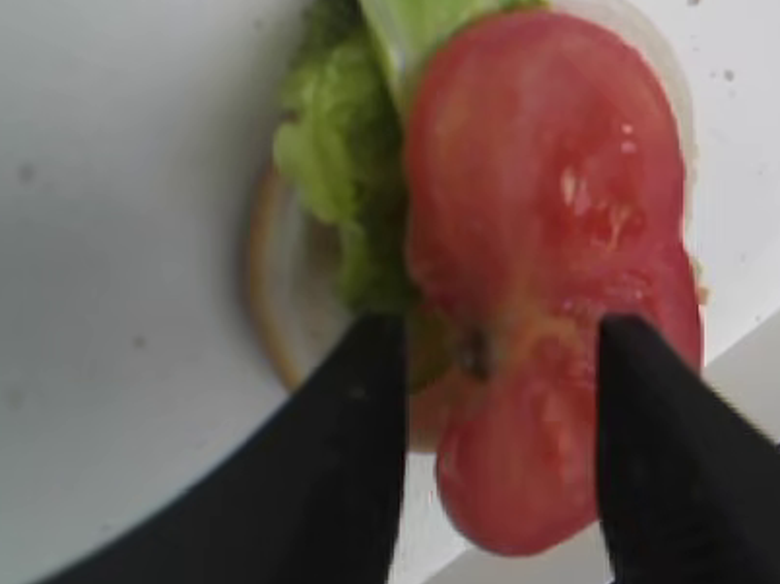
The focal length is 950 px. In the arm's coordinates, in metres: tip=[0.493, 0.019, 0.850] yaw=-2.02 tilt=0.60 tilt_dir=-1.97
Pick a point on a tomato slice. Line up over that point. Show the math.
Tomato slice: pixel (544, 233)
Spot straight below the gripper: (438, 333)
Offset right in the image ≈ 0.012 m
Offset up in the image ≈ 0.015 m
Image right, in the arm's axes = (cos(yaw), sin(yaw)) = (cos(-2.02), sin(-2.02)) = (-0.434, -0.901)
Image up, in the arm's axes = (-sin(yaw), cos(yaw)) = (0.901, -0.434)
Move = offset right * image right + offset up * image up = 0.012 * (-0.434, -0.901) + 0.015 * (0.901, -0.434) = (0.008, -0.017) m
New position = tip + move = (0.493, 0.019) + (0.008, -0.017) = (0.501, 0.002) m
Distance to move = sqrt(0.008^2 + (-0.017)^2) = 0.019 m
Lined up already (within 0.02 m)? 0.019 < 0.02, so yes
